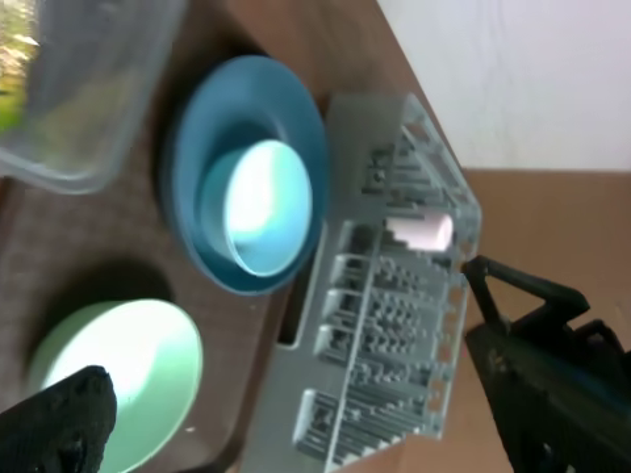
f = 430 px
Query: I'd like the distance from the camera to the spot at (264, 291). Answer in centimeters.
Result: 38.5 cm
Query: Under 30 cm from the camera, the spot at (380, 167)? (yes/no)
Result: No
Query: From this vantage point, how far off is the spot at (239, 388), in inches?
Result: 17.6 in
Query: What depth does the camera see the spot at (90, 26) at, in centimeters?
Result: 23.8 cm
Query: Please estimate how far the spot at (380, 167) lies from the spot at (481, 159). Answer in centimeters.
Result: 63.7 cm
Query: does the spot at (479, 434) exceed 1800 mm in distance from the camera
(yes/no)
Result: No
